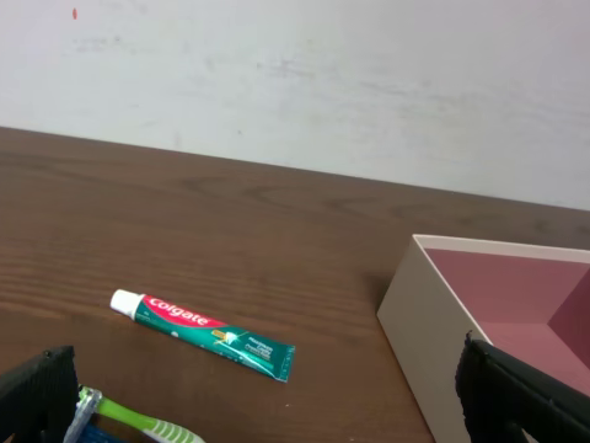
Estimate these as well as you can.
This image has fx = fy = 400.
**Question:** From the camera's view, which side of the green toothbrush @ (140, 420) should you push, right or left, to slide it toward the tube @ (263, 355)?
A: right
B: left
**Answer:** B

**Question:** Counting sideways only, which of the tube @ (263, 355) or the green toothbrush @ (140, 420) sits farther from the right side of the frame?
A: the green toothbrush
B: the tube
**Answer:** A

